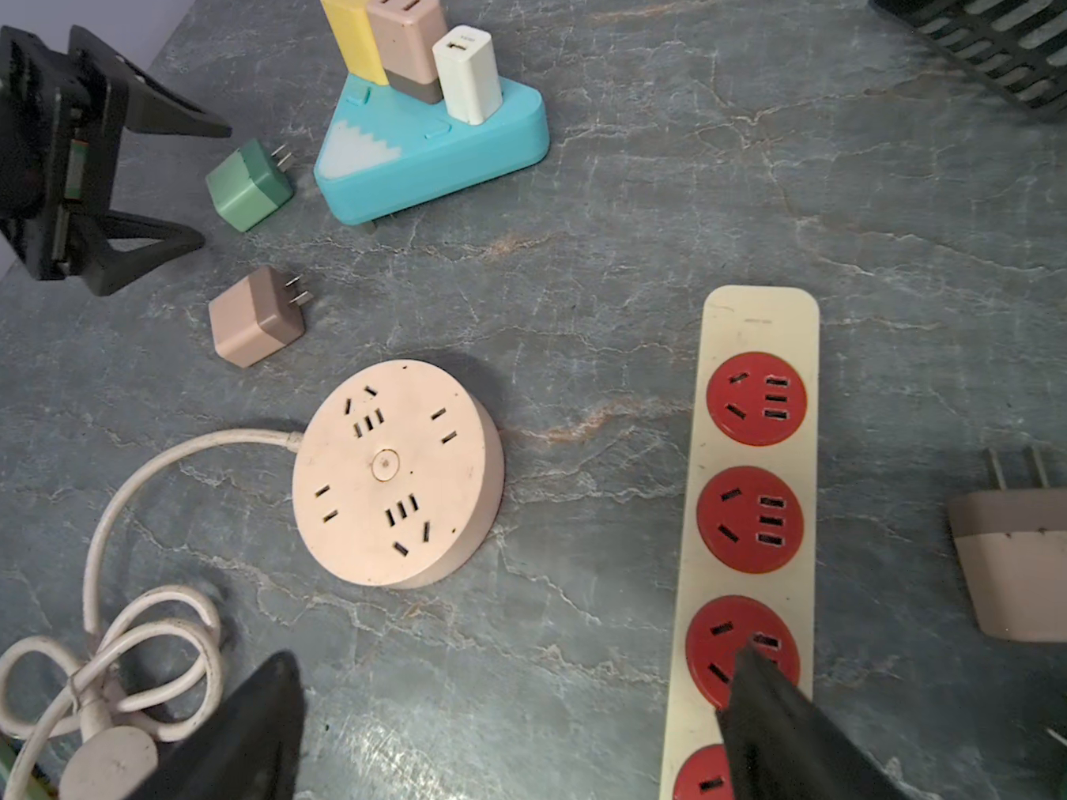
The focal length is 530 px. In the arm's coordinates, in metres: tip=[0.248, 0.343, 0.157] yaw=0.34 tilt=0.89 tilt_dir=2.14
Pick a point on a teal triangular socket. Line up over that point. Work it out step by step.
Teal triangular socket: at (437, 160)
Going straight down, the gripper lands at: (603, 653)
Gap right in the image ≈ -0.073 m
Gap up in the image ≈ 0.229 m
Image right, in the arm's axes = (cos(yaw), sin(yaw)) = (cos(0.34), sin(0.34)) = (0.943, 0.333)
Image up, in the arm's axes = (-sin(yaw), cos(yaw)) = (-0.333, 0.943)
Move = gap right × image right + gap up × image up = -0.073 × (0.943, 0.333) + 0.229 × (-0.333, 0.943) = (-0.145, 0.192) m
New position = tip + move = (0.248, 0.343) + (-0.145, 0.192) = (0.103, 0.535) m
Distance to move = √((-0.145)² + 0.192²) = 0.241 m
Lined up to begin with (within 0.02 m)? 0.241 ≥ 0.02, so no
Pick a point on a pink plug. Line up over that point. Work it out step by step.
Pink plug: at (404, 38)
Going straight down, the gripper lands at: (603, 653)
Gap right in the image ≈ -0.078 m
Gap up in the image ≈ 0.274 m
Image right, in the arm's axes = (cos(yaw), sin(yaw)) = (cos(0.34), sin(0.34)) = (0.943, 0.333)
Image up, in the arm's axes = (-sin(yaw), cos(yaw)) = (-0.333, 0.943)
Move = gap right × image right + gap up × image up = -0.078 × (0.943, 0.333) + 0.274 × (-0.333, 0.943) = (-0.165, 0.232) m
New position = tip + move = (0.248, 0.343) + (-0.165, 0.232) = (0.083, 0.575) m
Distance to move = √((-0.165)² + 0.232²) = 0.285 m
Lined up to begin with (within 0.02 m)? 0.285 ≥ 0.02, so no
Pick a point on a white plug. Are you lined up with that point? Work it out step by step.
White plug: at (469, 75)
Going straight down, the gripper lands at: (603, 653)
Gap right in the image ≈ -0.046 m
Gap up in the image ≈ 0.252 m
Image right, in the arm's axes = (cos(yaw), sin(yaw)) = (cos(0.34), sin(0.34)) = (0.943, 0.333)
Image up, in the arm's axes = (-sin(yaw), cos(yaw)) = (-0.333, 0.943)
Move = gap right × image right + gap up × image up = -0.046 × (0.943, 0.333) + 0.252 × (-0.333, 0.943) = (-0.127, 0.222) m
New position = tip + move = (0.248, 0.343) + (-0.127, 0.222) = (0.121, 0.565) m
Distance to move = √((-0.127)² + 0.222²) = 0.256 m
Lined up (within 0.02 m)? 0.256 ≥ 0.02, so no
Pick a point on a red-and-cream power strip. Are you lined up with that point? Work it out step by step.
Red-and-cream power strip: at (757, 316)
Going straight down, the gripper lands at: (603, 653)
Gap right in the image ≈ 0.075 m
Gap up in the image ≈ 0.123 m
Image right, in the arm's axes = (cos(yaw), sin(yaw)) = (cos(0.34), sin(0.34)) = (0.943, 0.333)
Image up, in the arm's axes = (-sin(yaw), cos(yaw)) = (-0.333, 0.943)
Move = gap right × image right + gap up × image up = 0.075 × (0.943, 0.333) + 0.123 × (-0.333, 0.943) = (0.030, 0.141) m
New position = tip + move = (0.248, 0.343) + (0.030, 0.141) = (0.278, 0.484) m
Distance to move = √(0.030² + 0.141²) = 0.144 m
Lined up (within 0.02 m)? 0.144 ≥ 0.02, so no
